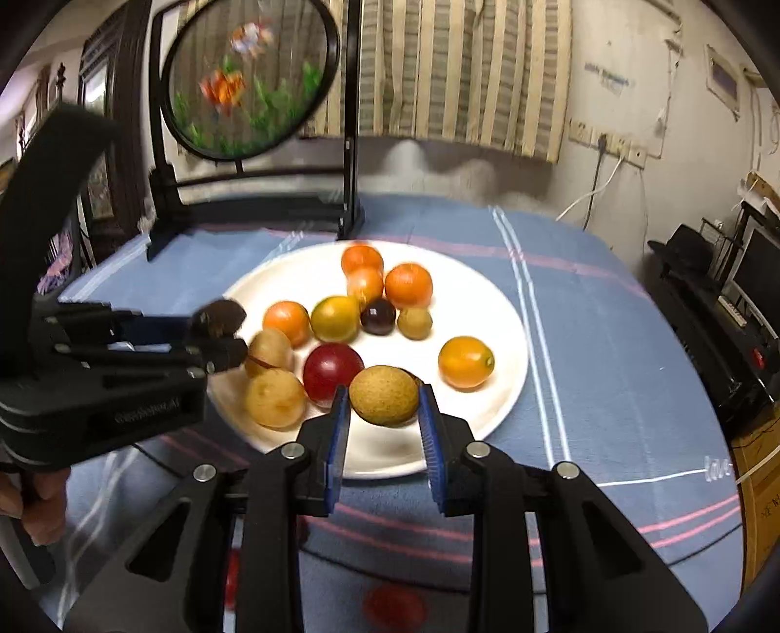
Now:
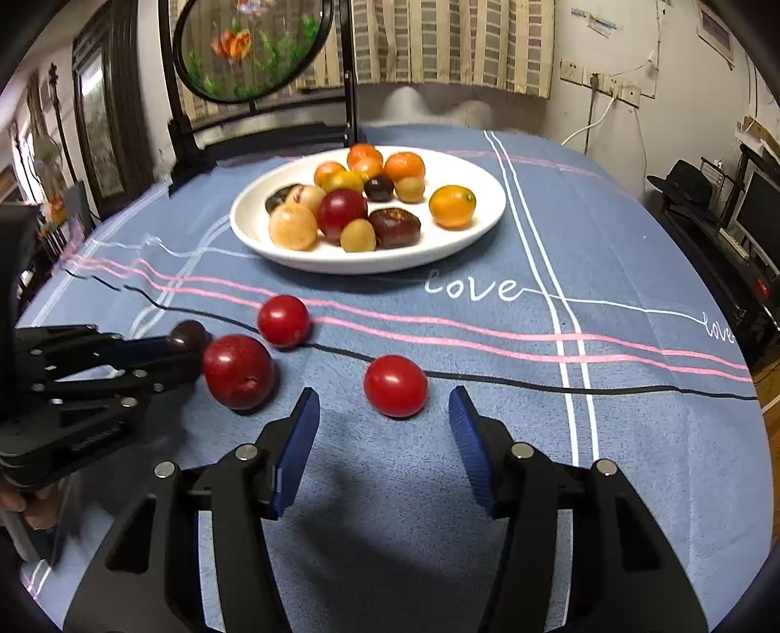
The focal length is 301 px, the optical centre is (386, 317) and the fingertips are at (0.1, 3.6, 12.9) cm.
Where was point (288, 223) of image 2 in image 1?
[269, 398]
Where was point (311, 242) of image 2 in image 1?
[297, 415]
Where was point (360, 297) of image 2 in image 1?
[353, 490]
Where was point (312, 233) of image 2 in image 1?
[298, 403]
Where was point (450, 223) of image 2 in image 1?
[462, 384]
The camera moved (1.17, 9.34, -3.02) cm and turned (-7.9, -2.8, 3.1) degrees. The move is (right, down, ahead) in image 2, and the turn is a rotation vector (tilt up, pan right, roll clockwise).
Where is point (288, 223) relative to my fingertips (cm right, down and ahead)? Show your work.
Same point in image 1: (269, 398)
Lens distortion: too large to triangulate
Estimated depth: about 20.7 cm
Right of the camera: about -7.3 cm
Down from the camera: about -7.0 cm
From the fingertips = (right, down, depth) - fingertips = (-7.3, -7.0, 20.7) - (0.1, 3.6, 12.9) = (-7.4, -10.6, 7.8) cm
Between the fingers? no
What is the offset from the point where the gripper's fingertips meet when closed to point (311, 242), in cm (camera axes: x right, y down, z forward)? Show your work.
Same point in image 1: (297, 415)
Lens distortion: small
Without the rotation = (297, 415) rotated by (7.9, 2.8, -3.1) degrees = (320, 374)
Disparity in y = 374 - 242 = 132 px
Pixels from centre = 374 - 317 = 57 px
Depth = (focal length * move down - pixels from centre * move ahead) / disparity = (301 * 9.34 - 57 * (-3.02)) / 132 = (2811.34 - (-172.14)) / 132 = 2983.48 / 132 = 22.6 cm
Right of the camera: about -5.9 cm
Down from the camera: about -5.9 cm
From the fingertips = (right, down, depth) - fingertips = (-5.9, -5.9, 22.6) - (0.1, 3.6, 12.9) = (-6.0, -9.5, 9.7) cm
Between the fingers? no
